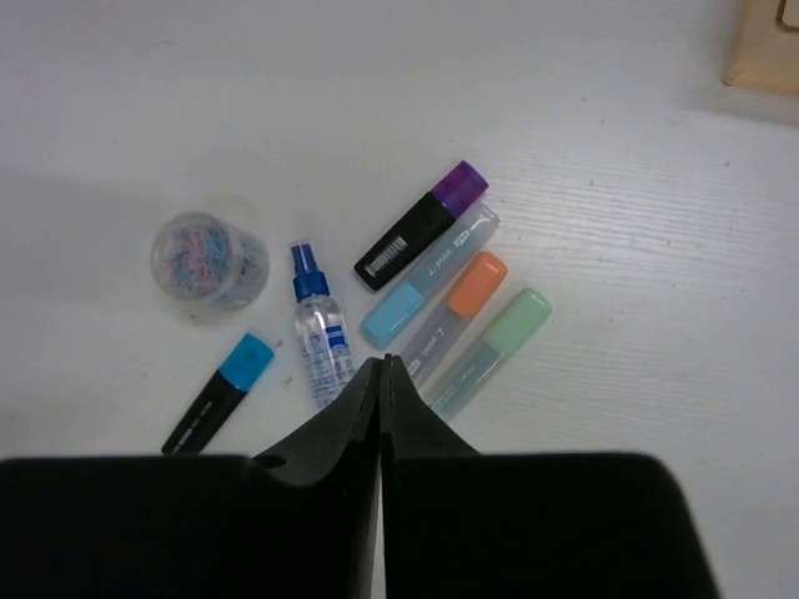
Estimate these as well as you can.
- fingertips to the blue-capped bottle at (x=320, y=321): 18.2 cm.
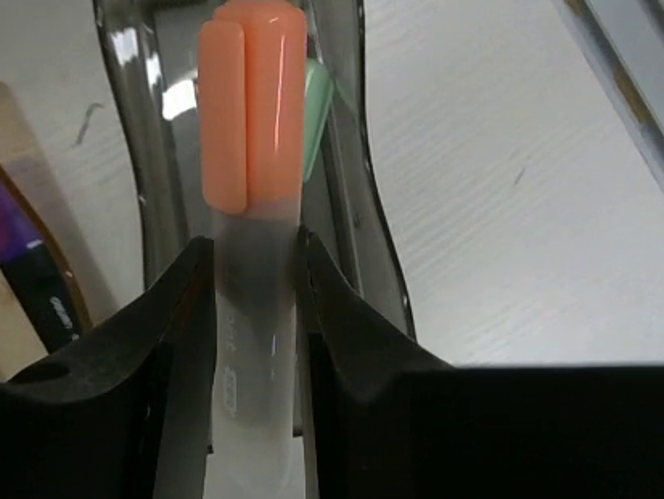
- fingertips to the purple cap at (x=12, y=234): 12.0 cm.
